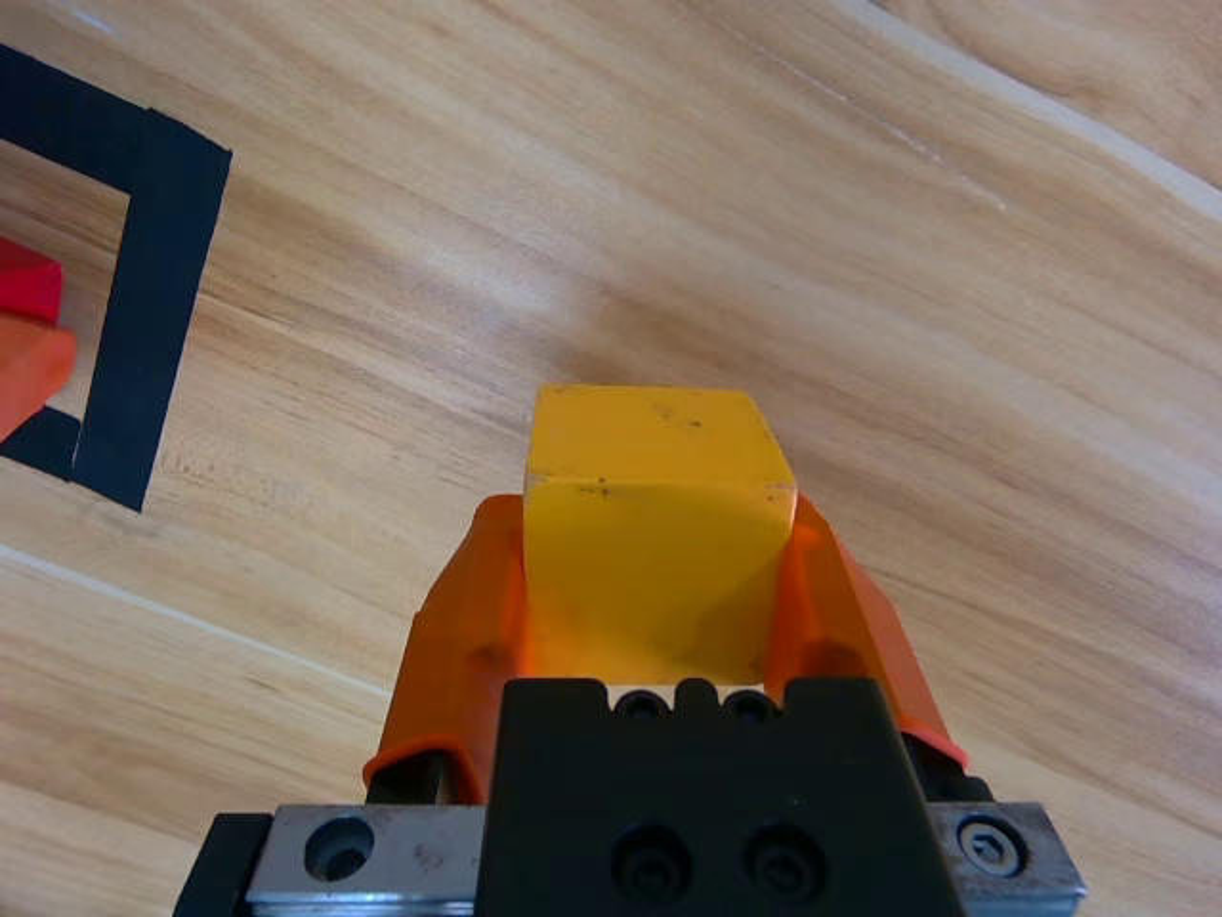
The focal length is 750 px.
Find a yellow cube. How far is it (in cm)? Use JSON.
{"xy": [659, 488], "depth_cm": 11.4}
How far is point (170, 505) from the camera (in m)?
0.206
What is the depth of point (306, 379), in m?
0.191
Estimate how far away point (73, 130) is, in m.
0.170
